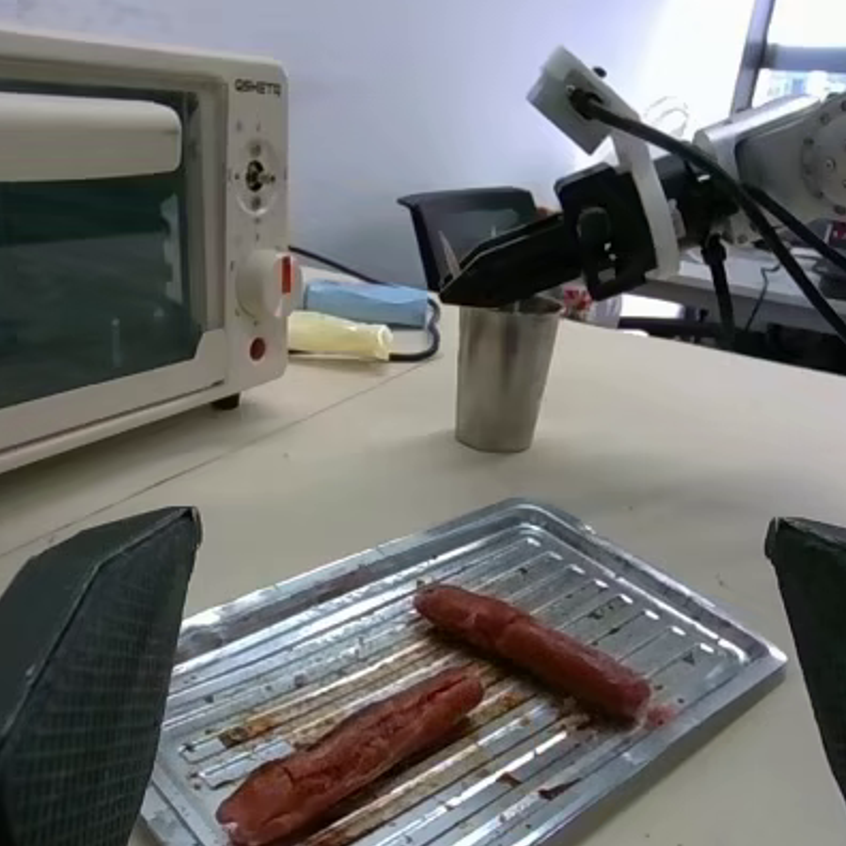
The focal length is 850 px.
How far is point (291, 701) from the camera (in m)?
0.27
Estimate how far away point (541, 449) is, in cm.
51.3
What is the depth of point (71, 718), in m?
0.07
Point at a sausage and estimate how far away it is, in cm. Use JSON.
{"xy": [291, 791], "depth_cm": 22.1}
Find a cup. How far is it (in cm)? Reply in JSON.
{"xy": [505, 342], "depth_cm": 47.5}
